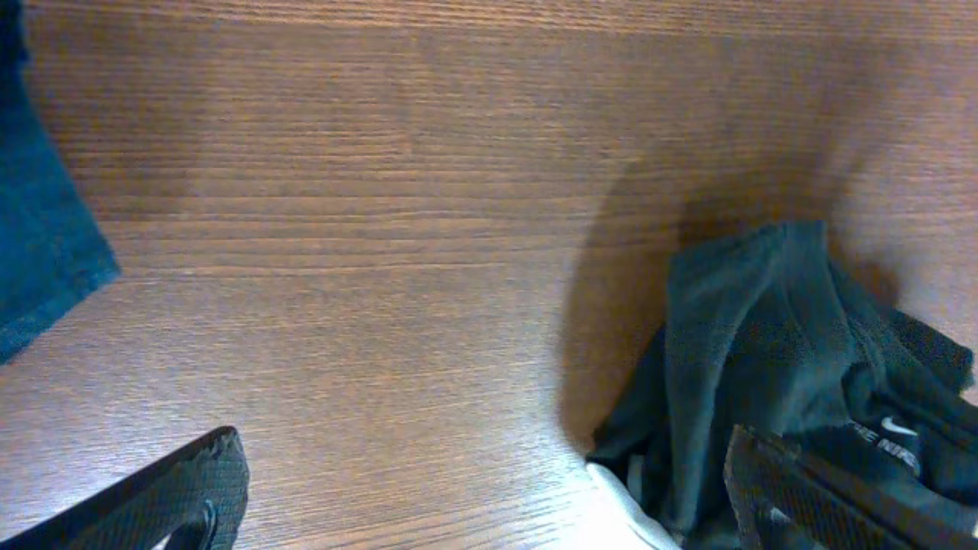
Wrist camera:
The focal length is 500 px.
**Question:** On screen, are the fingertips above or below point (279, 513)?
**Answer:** above

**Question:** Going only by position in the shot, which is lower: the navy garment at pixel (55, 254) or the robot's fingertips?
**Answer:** the robot's fingertips

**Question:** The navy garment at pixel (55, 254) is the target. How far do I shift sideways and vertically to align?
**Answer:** 13.9 cm left, then 0.9 cm up

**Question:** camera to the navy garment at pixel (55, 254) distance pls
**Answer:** ~15.7 cm

